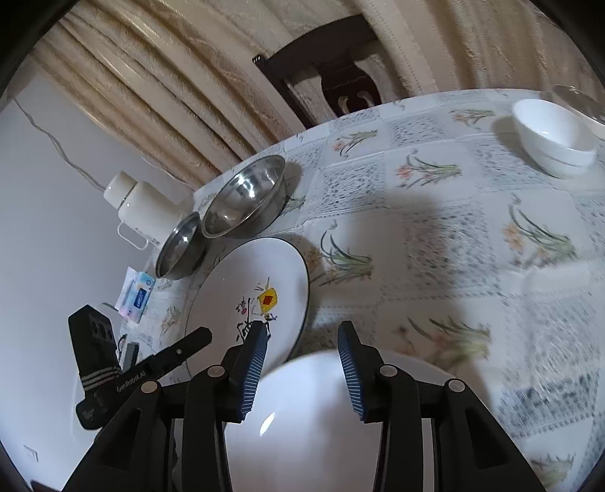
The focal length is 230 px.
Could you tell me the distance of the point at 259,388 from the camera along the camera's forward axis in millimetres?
154

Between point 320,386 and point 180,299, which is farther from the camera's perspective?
point 180,299

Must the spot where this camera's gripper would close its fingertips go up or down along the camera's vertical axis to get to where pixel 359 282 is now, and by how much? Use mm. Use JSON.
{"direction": "up", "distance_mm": 22}

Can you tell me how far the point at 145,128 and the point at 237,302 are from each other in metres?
1.021

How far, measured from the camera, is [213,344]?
0.253m

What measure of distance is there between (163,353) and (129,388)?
47 mm

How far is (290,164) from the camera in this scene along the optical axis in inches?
15.76

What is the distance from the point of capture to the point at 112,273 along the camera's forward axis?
839 millimetres

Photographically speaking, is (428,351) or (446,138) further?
(446,138)

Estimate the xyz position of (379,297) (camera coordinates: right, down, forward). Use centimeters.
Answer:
(6.2, 2.6, 18.6)

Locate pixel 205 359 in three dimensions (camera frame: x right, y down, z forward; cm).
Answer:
(-11.3, 10.7, 23.4)

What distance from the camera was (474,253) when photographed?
0.154 m

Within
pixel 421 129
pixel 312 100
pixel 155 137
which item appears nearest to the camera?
pixel 421 129

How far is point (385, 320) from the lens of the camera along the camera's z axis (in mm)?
173

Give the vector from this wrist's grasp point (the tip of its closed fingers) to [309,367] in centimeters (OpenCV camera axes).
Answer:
(0.3, 3.4, 2.3)

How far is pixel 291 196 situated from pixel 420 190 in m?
0.189

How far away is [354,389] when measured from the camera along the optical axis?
2.99 inches

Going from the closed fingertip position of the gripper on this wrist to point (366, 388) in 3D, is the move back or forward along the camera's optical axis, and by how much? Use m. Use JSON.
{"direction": "back", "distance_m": 0.061}

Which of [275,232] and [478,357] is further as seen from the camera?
[275,232]

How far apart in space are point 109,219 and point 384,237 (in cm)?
120.9

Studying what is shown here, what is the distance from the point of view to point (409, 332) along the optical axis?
0.157 m

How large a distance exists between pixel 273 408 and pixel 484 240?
22.0cm

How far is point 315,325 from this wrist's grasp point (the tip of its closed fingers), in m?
0.078

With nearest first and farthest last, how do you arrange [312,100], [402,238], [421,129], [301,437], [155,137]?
[301,437], [402,238], [421,129], [312,100], [155,137]

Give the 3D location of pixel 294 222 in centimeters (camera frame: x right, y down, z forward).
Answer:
(-1.3, -5.7, 29.8)

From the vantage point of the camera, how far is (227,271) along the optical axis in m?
0.282

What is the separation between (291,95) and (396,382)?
2.558 feet
